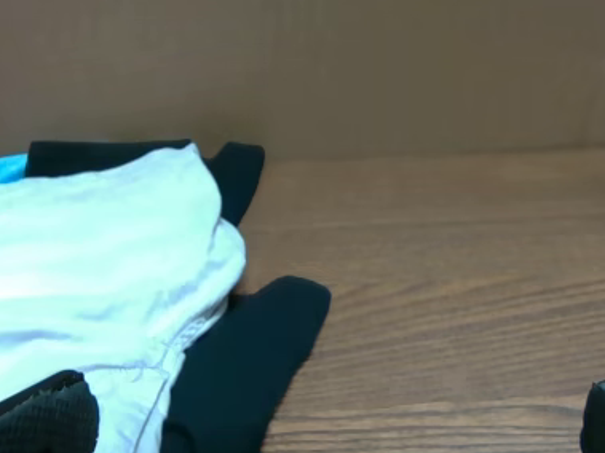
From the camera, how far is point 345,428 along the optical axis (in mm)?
285

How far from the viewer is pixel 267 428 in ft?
0.936

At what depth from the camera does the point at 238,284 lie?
0.401 meters

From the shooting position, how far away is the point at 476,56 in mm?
546

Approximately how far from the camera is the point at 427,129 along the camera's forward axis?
1.955 feet

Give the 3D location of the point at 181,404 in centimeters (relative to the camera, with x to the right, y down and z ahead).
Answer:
(-6.1, 9.0, 27.0)

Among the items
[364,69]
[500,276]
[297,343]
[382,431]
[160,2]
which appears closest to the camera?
[382,431]

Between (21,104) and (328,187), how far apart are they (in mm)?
339

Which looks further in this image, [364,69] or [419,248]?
[364,69]

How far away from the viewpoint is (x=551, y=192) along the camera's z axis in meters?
0.508

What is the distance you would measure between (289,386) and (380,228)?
19.4 centimetres

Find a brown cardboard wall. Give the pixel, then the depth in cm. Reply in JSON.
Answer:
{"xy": [355, 40], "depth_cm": 53.5}

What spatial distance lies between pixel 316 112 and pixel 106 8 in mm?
234

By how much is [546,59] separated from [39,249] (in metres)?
0.525

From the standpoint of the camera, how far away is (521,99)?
575mm

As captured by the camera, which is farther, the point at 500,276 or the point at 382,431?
the point at 500,276

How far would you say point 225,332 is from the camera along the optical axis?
319 mm

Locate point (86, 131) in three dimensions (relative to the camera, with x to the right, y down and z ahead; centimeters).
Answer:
(-23.7, -10.6, 59.0)
